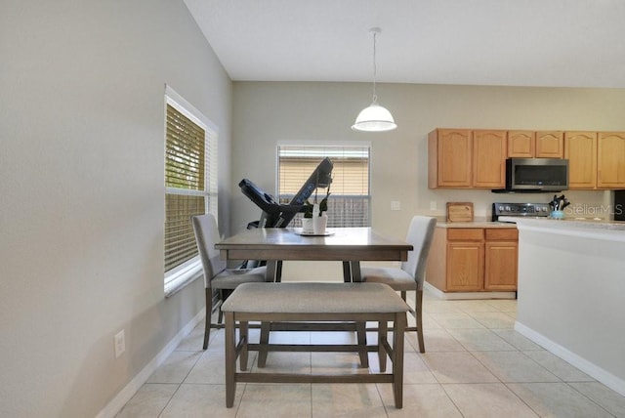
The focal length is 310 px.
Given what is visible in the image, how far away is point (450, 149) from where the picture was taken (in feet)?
12.4

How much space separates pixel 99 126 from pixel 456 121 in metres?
3.97

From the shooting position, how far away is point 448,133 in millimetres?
3785

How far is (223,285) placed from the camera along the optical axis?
7.41ft

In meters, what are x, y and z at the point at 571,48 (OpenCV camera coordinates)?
(2.59, -1.61, 3.08)

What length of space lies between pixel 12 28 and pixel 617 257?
304 cm

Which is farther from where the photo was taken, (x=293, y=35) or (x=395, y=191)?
(x=395, y=191)

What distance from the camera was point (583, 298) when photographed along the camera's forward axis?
204 centimetres

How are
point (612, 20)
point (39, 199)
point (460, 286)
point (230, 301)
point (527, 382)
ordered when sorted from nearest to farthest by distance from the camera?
point (39, 199) → point (230, 301) → point (527, 382) → point (612, 20) → point (460, 286)

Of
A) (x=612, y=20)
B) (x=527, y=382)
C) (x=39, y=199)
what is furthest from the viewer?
(x=612, y=20)

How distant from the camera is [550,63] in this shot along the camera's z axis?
11.2ft

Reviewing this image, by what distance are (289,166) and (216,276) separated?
214 cm

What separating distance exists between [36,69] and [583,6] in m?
3.59

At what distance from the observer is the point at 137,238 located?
1796mm

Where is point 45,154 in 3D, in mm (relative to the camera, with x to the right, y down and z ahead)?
(-1001, -203, 1156)

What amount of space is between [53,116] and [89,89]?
27 cm

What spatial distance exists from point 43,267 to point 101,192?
44 cm

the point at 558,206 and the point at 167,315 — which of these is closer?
the point at 167,315

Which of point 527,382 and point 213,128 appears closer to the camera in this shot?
point 527,382

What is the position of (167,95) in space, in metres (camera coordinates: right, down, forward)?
(-1.03, -0.80, 2.18)

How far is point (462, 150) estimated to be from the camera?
3803 millimetres

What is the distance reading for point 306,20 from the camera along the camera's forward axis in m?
2.67

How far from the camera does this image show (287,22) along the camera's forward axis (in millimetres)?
2715
